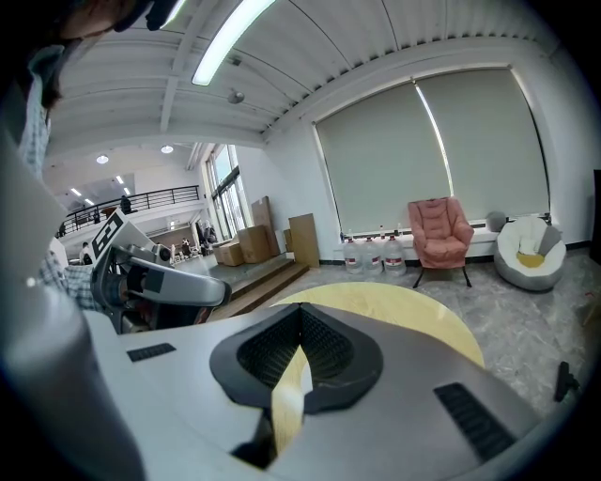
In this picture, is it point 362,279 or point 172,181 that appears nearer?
point 362,279

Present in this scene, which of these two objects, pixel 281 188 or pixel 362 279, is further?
pixel 281 188

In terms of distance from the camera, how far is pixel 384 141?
1568 mm

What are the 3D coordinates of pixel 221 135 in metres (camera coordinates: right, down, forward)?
(-1.413, -1.782, 2.015)

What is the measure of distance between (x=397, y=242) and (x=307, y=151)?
196.7 cm

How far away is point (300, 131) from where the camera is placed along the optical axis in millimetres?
2161

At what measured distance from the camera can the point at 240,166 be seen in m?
3.447

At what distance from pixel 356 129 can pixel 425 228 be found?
1.692m

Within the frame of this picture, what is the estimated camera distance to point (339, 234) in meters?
2.323

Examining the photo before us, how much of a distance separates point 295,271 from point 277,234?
98.2 cm

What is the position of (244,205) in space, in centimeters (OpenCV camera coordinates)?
(-182.7, -100.8, 437.9)

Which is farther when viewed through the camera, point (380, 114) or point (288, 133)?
point (288, 133)

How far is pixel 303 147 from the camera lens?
2.219 m

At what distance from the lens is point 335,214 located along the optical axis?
2318 millimetres

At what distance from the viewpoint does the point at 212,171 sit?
5.497 meters

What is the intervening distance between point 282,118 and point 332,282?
2.929 metres

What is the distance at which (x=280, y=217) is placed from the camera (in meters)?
2.964
